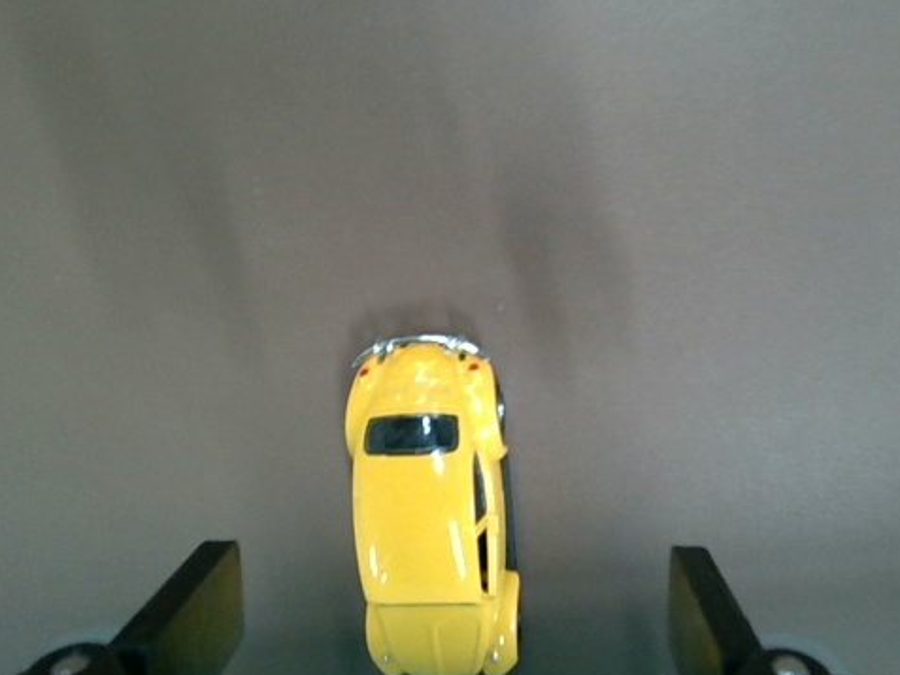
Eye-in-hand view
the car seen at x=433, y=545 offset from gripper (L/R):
Left by 1 cm.
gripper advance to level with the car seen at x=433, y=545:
4 cm.
